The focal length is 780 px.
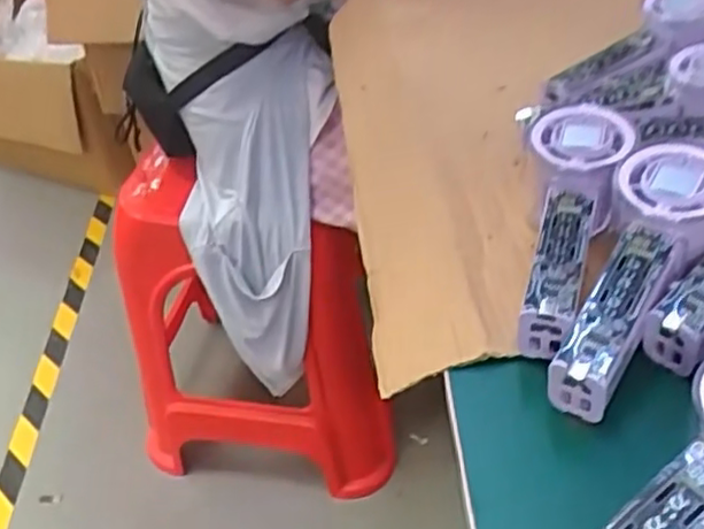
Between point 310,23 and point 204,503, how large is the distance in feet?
2.58

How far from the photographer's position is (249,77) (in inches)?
34.38

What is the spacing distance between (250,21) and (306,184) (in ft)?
0.64

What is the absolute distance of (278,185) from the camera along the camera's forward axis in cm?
93.1

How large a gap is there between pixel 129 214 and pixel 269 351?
0.26 meters

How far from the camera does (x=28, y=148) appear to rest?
216.8cm

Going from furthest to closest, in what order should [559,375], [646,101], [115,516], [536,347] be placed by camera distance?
[115,516]
[646,101]
[536,347]
[559,375]

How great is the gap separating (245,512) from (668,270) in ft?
3.32

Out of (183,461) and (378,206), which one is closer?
(378,206)

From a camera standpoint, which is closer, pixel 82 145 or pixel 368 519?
pixel 368 519

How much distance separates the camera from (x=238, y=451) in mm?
1244

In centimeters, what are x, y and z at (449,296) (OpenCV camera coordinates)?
(5.2, 1.7, 41.6)

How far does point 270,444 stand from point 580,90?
846mm

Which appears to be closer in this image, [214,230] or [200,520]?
[214,230]

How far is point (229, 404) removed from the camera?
1190 millimetres

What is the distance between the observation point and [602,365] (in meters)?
0.34

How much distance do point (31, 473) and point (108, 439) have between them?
0.475 feet

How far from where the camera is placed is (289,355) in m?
1.07

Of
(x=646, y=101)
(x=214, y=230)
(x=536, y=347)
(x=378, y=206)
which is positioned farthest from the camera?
(x=214, y=230)

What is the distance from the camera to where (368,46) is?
0.65 m

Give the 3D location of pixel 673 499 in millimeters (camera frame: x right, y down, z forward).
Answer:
(112, 82, 271)

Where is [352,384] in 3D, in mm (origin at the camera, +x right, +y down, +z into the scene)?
(0, 169, 1101)

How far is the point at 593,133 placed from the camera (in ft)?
1.40
